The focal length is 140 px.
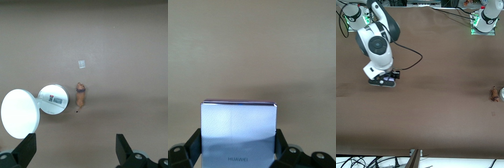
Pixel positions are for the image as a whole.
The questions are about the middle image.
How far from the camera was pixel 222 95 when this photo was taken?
37.3cm

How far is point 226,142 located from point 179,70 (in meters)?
0.289

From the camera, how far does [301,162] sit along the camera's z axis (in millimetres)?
101

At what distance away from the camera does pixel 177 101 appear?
359 millimetres

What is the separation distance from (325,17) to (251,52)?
237mm

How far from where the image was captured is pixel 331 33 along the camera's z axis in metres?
0.396

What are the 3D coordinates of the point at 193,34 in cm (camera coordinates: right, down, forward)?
(-15.2, -12.8, 34.6)

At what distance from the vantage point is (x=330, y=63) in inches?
15.96

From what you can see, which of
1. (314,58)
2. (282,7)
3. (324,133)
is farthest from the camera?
(324,133)

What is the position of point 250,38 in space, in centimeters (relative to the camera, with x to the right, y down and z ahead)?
(-0.3, -12.4, 36.6)

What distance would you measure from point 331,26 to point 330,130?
318mm

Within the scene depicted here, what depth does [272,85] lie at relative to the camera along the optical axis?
1.278 ft

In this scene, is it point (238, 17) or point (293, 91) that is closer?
point (238, 17)

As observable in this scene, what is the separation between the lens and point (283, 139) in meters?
0.126

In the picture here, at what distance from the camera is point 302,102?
1.340 feet

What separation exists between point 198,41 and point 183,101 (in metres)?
0.164

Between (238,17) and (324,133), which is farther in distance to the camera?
(324,133)
